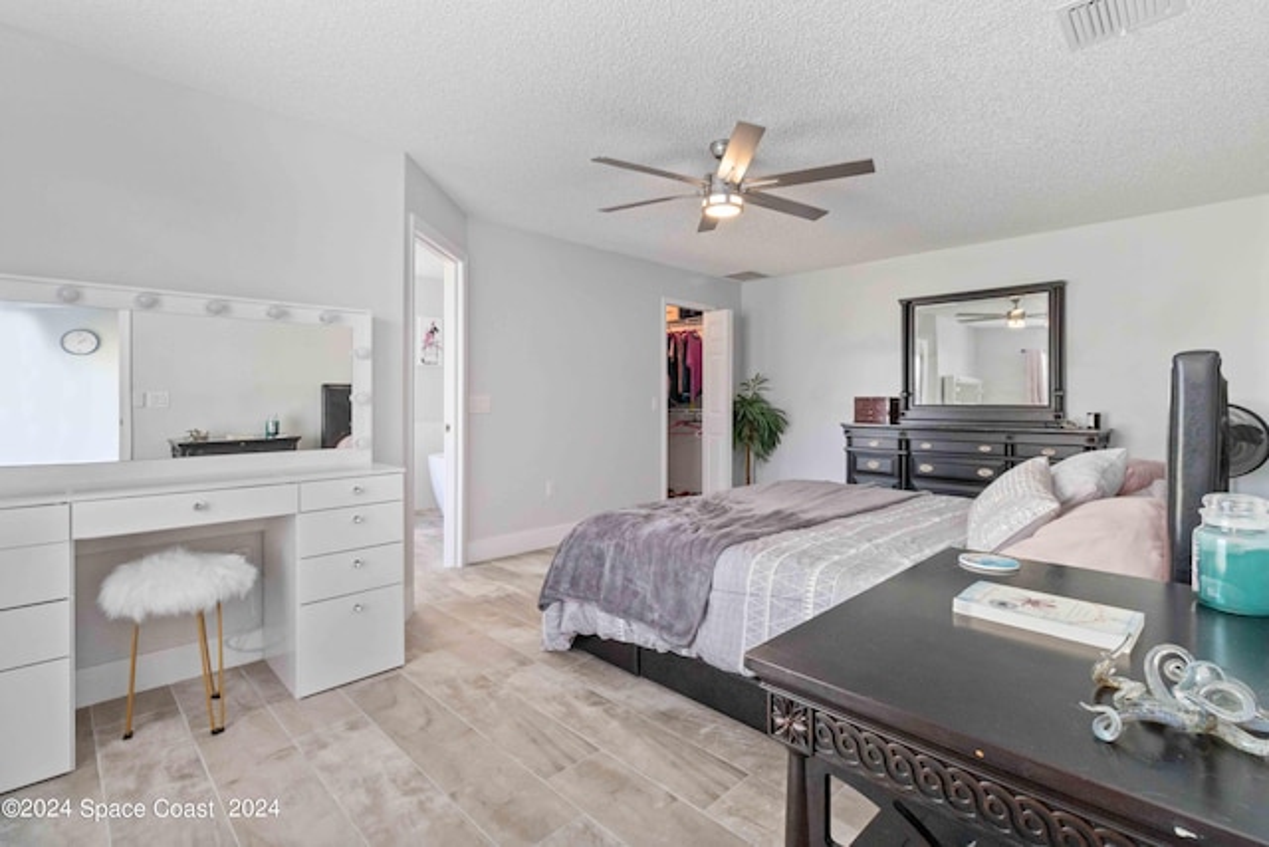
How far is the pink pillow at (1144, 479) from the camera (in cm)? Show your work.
Edge pixels: (1124, 477), (1165, 477)
True size ≈ 17.8 cm
Apparent size = 1165 − 1124 = 41 px
Focal length ≈ 610 px
Depth = focal length × true size ÷ apparent size = 610 × 17.8 ÷ 41 = 264.8 cm
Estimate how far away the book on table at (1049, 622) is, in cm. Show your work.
Edge pixels: (953, 597), (1139, 635)
True size ≈ 27.8 cm
Apparent size = √((1139 − 953)² + (635 − 597)²) = 190 px
Depth = focal length × true size ÷ apparent size = 610 × 27.8 ÷ 190 = 89.3 cm
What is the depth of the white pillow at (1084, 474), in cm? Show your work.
Edge pixels: (1053, 486), (1128, 466)
True size ≈ 29.0 cm
Apparent size = √((1128 − 1053)² + (486 − 466)²) = 78 px
Depth = focal length × true size ÷ apparent size = 610 × 29.0 ÷ 78 = 226.8 cm
